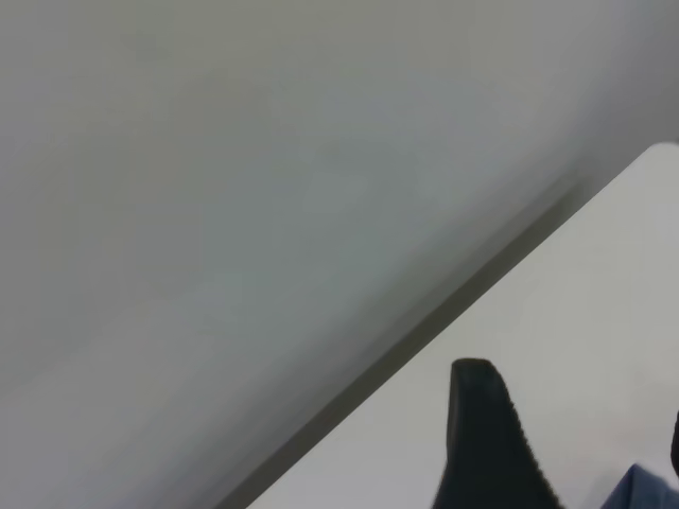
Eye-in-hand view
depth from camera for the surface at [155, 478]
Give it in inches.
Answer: 22.3 in
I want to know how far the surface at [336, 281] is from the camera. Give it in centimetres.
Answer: 57.4 cm
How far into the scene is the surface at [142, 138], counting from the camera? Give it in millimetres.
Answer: 362 mm
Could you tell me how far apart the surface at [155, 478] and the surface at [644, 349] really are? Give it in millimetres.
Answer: 454 mm
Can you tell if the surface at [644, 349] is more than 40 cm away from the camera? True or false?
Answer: true
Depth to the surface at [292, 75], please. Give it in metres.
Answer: 0.407 m
